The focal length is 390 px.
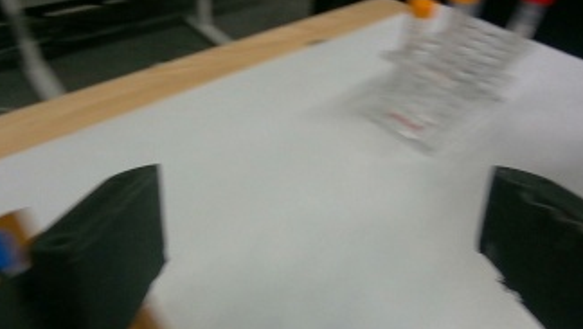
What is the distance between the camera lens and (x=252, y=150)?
0.36 meters

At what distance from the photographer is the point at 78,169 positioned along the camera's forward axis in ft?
1.06

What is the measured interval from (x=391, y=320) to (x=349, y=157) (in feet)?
0.51

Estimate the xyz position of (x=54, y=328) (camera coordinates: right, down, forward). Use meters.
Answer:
(-0.040, 0.027, 0.064)

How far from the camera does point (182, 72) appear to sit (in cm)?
48.4

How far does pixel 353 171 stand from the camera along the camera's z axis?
1.142 ft

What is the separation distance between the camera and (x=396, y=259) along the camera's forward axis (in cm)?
28.2

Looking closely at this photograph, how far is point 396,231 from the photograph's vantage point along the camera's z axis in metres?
0.30

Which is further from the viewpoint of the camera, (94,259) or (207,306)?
(207,306)

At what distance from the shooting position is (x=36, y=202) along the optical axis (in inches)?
11.57

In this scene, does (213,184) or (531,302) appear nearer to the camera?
(531,302)

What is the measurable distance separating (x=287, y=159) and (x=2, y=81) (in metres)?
1.61

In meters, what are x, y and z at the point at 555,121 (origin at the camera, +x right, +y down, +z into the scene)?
(0.290, -0.047, 0.431)

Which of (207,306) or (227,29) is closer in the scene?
(207,306)

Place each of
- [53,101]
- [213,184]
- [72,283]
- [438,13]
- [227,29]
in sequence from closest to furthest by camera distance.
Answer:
[72,283] → [213,184] → [53,101] → [438,13] → [227,29]

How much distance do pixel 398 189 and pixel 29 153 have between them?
1.045ft

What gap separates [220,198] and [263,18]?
192.5 cm

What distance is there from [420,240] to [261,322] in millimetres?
136

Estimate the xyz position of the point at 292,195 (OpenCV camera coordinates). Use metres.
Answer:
(0.001, 0.025, 0.322)

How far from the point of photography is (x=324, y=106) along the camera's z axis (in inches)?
16.47

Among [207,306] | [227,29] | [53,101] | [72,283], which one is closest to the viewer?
[72,283]

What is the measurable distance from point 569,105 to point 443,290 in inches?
13.02

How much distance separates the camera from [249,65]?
508 millimetres
